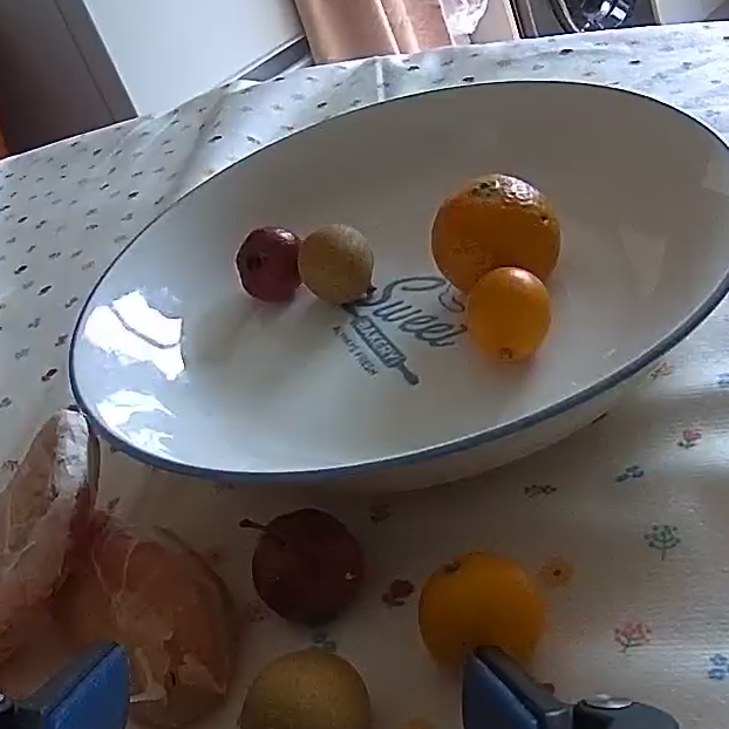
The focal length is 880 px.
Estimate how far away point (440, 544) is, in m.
0.21
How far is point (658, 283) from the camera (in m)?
0.23
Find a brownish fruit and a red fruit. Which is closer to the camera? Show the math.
Brownish fruit: at (304, 720), depth ≈ 16.3 cm
Red fruit: at (271, 254), depth ≈ 29.5 cm
Compare the depths: 16.3 < 29.5
Closer: brownish fruit
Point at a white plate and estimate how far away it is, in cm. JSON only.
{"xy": [193, 376], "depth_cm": 28.1}
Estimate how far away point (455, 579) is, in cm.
17.4
